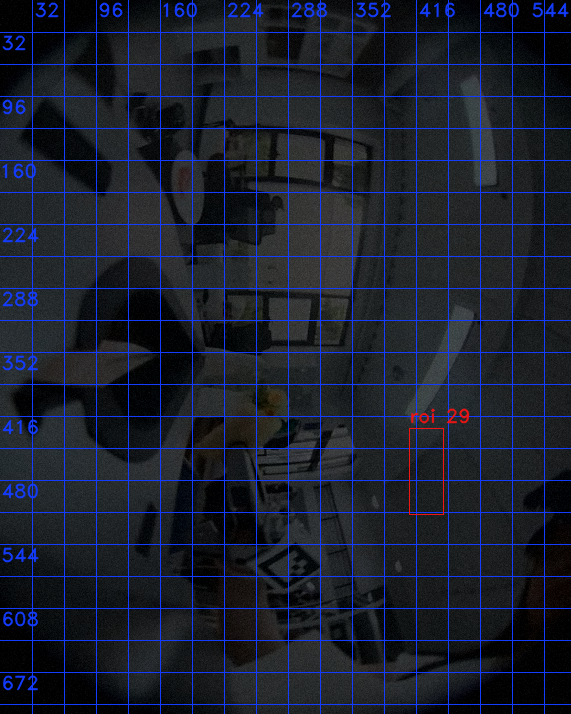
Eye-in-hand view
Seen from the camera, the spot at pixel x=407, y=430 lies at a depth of 184 cm.
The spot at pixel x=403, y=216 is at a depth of 168 cm.
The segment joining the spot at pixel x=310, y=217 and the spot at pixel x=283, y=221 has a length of 40 cm.
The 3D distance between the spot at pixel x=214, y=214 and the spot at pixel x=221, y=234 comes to 24 cm.
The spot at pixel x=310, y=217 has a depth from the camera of 206 cm.
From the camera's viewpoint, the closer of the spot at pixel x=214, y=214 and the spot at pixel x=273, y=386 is the spot at pixel x=214, y=214.
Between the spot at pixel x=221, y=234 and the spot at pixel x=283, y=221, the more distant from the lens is the spot at pixel x=283, y=221.
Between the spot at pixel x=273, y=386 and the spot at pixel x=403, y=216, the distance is 318 cm.
